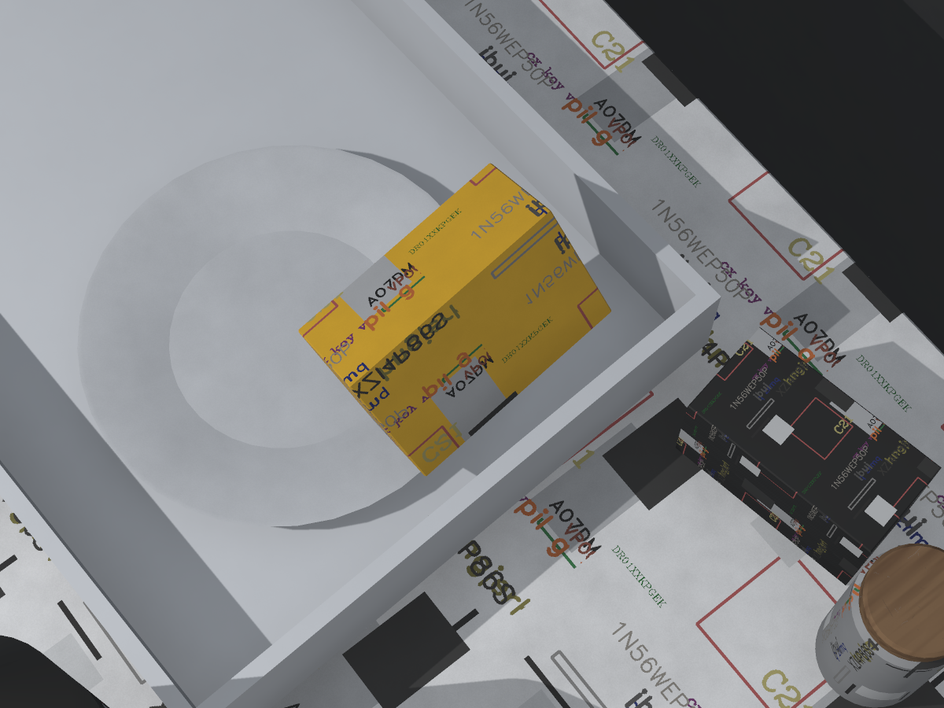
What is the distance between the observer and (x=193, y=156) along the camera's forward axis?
1.147m

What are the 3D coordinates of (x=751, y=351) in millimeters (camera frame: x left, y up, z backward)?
(-165, 2, -1008)

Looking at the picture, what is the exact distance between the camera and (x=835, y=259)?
1.114 metres

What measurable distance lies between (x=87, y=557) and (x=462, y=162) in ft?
1.163

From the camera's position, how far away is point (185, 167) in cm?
114.4

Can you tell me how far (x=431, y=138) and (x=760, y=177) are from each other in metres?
0.221

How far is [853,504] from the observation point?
38.28 inches

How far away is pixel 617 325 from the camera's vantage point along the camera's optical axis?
3.597 feet

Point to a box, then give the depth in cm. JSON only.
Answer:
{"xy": [458, 317], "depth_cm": 97.1}

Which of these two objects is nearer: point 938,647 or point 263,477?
point 938,647

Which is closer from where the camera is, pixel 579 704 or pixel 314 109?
pixel 579 704

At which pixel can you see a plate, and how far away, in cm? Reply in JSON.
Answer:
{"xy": [231, 342], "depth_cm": 109.2}

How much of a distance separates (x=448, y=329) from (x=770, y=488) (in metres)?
0.213

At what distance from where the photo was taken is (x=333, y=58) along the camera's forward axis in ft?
3.848

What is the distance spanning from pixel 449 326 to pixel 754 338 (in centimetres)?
18.5

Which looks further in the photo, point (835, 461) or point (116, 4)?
point (116, 4)

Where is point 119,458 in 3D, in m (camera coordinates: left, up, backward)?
(0.216, -0.064, -1.049)

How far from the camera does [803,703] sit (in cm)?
100.9

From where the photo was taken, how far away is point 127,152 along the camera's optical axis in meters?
1.149
